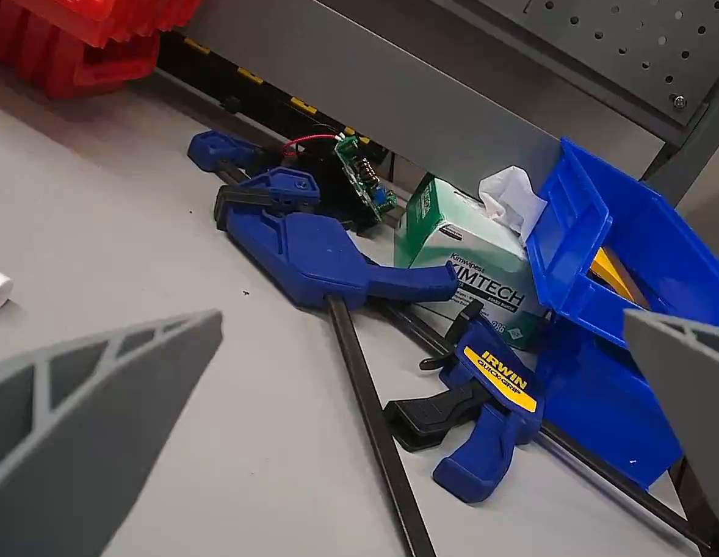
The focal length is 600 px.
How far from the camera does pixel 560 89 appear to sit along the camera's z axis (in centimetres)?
52.9

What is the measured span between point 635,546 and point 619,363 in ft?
0.368

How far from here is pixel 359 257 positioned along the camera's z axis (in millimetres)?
411

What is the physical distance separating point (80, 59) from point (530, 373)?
0.403 metres

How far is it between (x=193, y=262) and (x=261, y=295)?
1.87 inches

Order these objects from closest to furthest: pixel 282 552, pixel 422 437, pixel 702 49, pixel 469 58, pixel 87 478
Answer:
pixel 87 478
pixel 282 552
pixel 422 437
pixel 702 49
pixel 469 58

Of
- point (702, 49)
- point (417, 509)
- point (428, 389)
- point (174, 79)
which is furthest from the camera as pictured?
point (174, 79)

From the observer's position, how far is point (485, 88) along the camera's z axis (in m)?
0.543

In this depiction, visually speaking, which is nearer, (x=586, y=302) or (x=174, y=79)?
(x=586, y=302)

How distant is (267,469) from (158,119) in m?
0.350

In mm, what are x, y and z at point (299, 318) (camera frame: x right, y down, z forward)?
(-39, 27, 392)

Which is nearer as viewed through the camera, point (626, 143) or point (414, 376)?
point (414, 376)

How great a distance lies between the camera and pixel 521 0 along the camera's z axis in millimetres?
458

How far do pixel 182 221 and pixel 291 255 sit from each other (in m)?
0.083

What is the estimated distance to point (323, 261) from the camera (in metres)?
0.397

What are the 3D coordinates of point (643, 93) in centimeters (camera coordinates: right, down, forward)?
(24.8, -15.7, 47.7)

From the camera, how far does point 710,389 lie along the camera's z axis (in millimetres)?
82

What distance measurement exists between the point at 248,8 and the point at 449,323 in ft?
0.995

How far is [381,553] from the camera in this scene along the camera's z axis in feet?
0.919

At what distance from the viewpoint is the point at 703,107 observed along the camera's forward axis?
0.475m

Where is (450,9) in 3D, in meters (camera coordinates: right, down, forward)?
(0.075, -0.226, 0.472)

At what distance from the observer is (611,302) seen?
0.343 metres

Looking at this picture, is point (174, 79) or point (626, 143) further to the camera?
point (174, 79)
